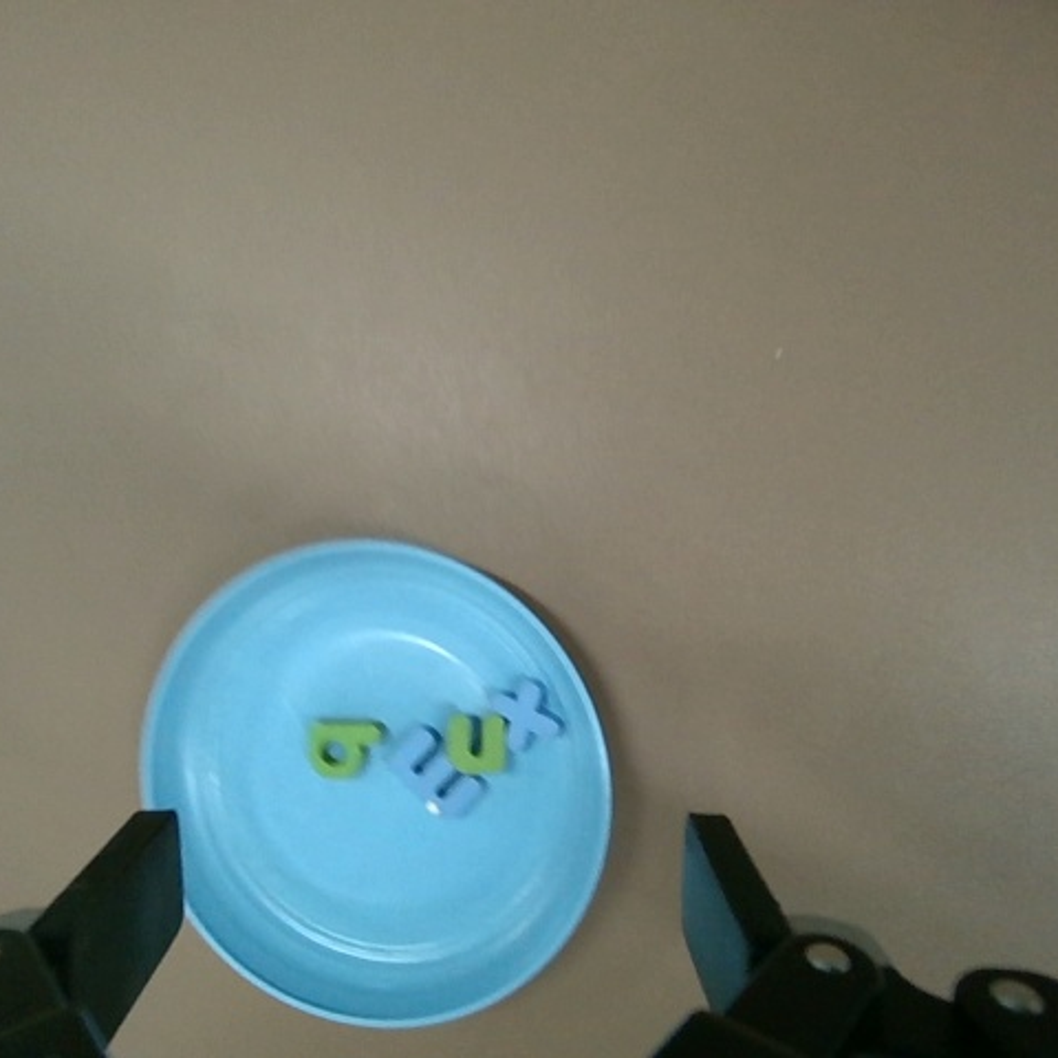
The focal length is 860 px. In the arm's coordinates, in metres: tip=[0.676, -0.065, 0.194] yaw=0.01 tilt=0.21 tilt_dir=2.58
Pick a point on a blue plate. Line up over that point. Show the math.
Blue plate: pixel (373, 909)
Where the gripper would land: (542, 701)
Error right in the picture ~ -0.076 m
Error up in the picture ~ -0.092 m
Picture right, in the arm's axes = (cos(yaw), sin(yaw)) = (cos(0.01), sin(0.01)) = (1.000, 0.010)
Picture up, in the arm's axes = (-sin(yaw), cos(yaw)) = (-0.010, 1.000)
Move = error right * picture right + error up * picture up = -0.076 * (1.000, 0.010) + (-0.092) * (-0.010, 1.000) = (-0.075, -0.093) m
Goal = tip + move = (0.676, -0.065) + (-0.075, -0.093) = (0.601, -0.158) m
Length of the move = sqrt((-0.075)**2 + (-0.093)**2) = 0.119 m
Lined up already (within 0.02 m)? 0.119 >= 0.02, so no
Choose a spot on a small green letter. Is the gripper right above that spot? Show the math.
Small green letter: pixel (338, 743)
Where the gripper would land: (542, 701)
Error right in the picture ~ -0.089 m
Error up in the picture ~ -0.020 m
Picture right, in the arm's axes = (cos(yaw), sin(yaw)) = (cos(0.01), sin(0.01)) = (1.000, 0.010)
Picture up, in the arm's axes = (-sin(yaw), cos(yaw)) = (-0.010, 1.000)
Move = error right * picture right + error up * picture up = -0.089 * (1.000, 0.010) + (-0.020) * (-0.010, 1.000) = (-0.089, -0.021) m
Goal = tip + move = (0.676, -0.065) + (-0.089, -0.021) = (0.587, -0.086) m
Length of the move = sqrt((-0.089)**2 + (-0.021)**2) = 0.091 m
Lined up (within 0.02 m)? 0.091 >= 0.02, so no
